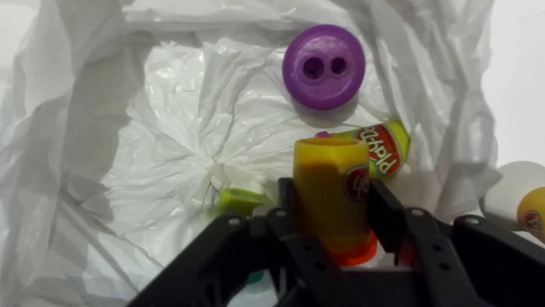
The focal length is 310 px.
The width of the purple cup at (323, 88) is four centimetres.
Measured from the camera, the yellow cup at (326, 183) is fifteen centimetres away.
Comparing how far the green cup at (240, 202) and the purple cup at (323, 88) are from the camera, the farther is the green cup.
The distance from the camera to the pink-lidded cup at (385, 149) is nineteen centimetres.
